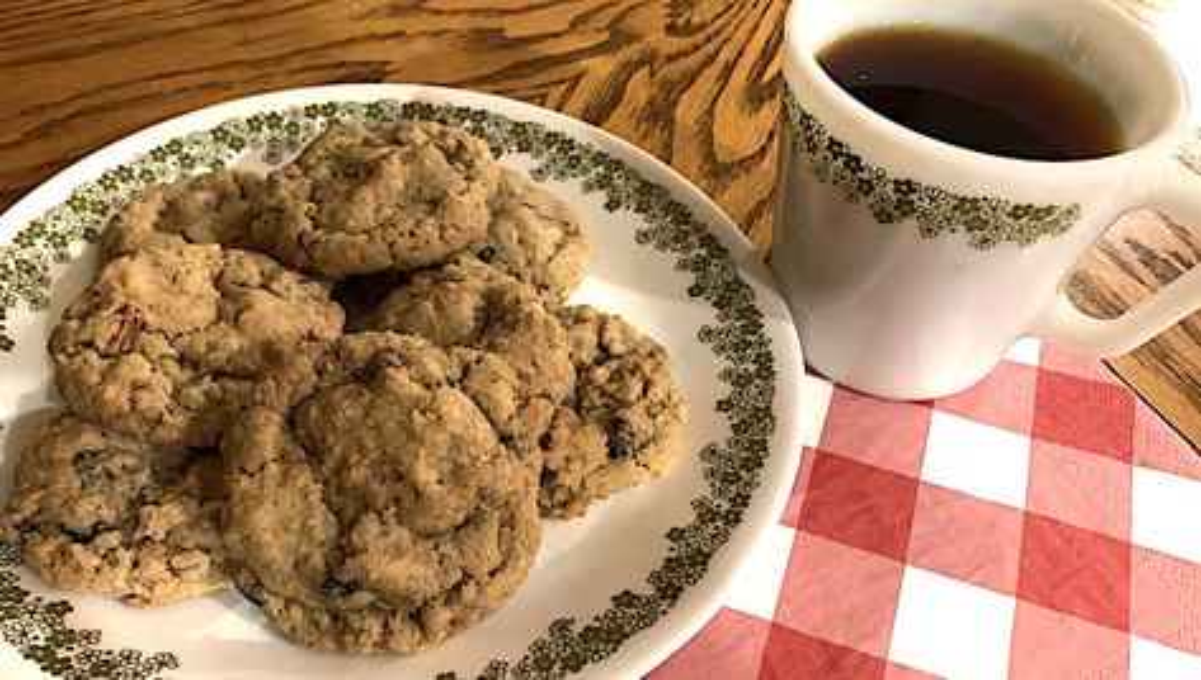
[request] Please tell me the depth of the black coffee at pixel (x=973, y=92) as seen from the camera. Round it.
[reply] Roughly 45 centimeters.
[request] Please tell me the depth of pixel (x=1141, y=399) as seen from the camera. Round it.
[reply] Roughly 48 centimeters.
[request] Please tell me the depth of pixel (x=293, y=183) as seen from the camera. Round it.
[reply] Roughly 44 centimeters.
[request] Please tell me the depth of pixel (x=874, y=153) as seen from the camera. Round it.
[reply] Roughly 42 centimeters.
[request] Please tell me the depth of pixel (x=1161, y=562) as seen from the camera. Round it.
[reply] Roughly 44 centimeters.
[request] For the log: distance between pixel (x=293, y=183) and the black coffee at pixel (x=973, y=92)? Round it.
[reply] Roughly 15 centimeters.
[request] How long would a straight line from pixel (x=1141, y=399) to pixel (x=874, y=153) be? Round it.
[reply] Roughly 11 centimeters.
